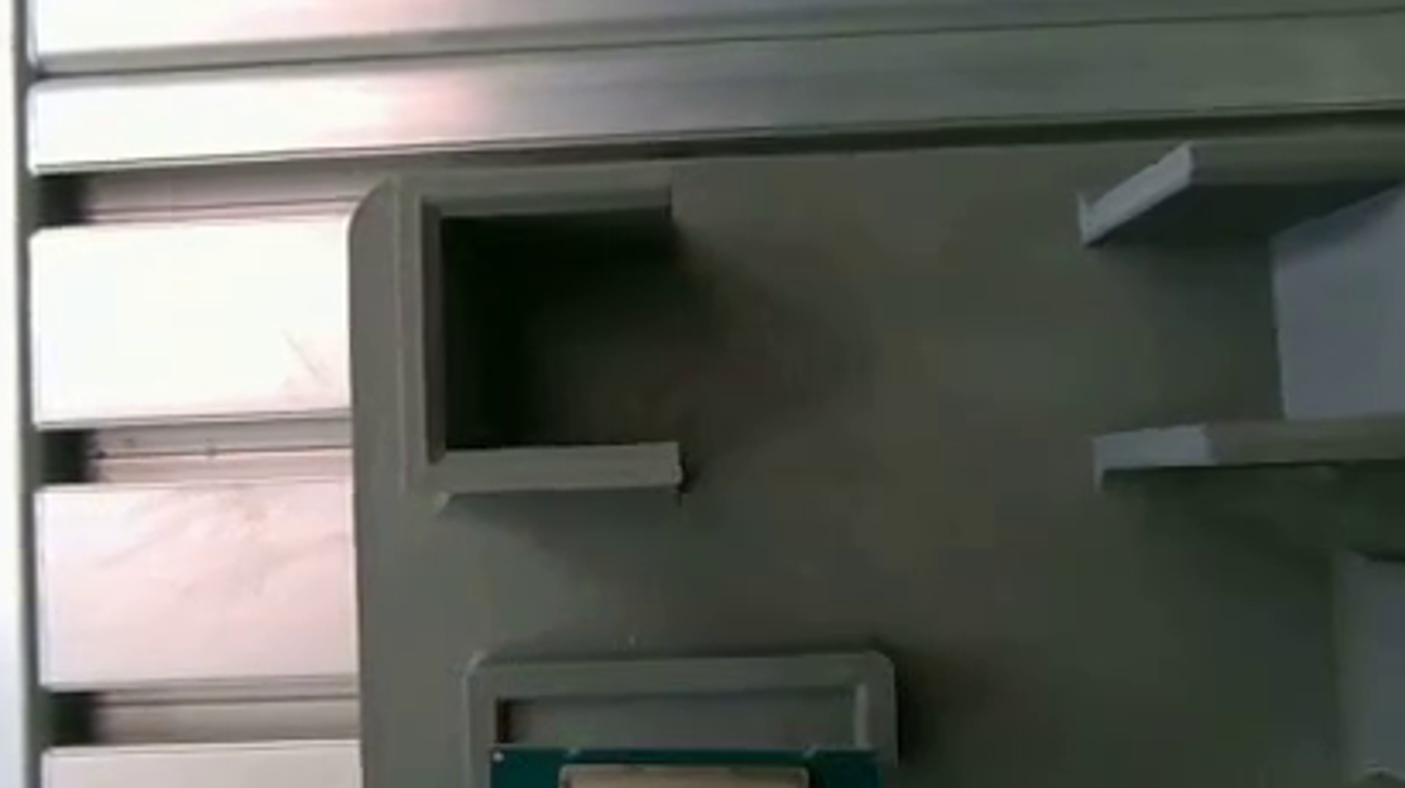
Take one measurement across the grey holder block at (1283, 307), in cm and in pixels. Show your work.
Actual size ≈ 3.6 cm
Endpoints: (1273, 153), (1293, 461)
Apparent size = √((1293 - 1273)² + (461 - 153)²) = 309 px
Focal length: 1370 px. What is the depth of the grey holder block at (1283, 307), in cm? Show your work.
Distance from the camera = focal length × actual size / apparent size = 1370 × 3.6 / 309 = 16.0 cm
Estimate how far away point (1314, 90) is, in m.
0.20
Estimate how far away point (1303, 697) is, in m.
0.19
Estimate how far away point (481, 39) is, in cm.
21.0
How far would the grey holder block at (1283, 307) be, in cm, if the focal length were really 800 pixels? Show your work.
Distance from the camera = focal length × actual size / apparent size = 800 × 3.6 / 309 = 9.3 cm
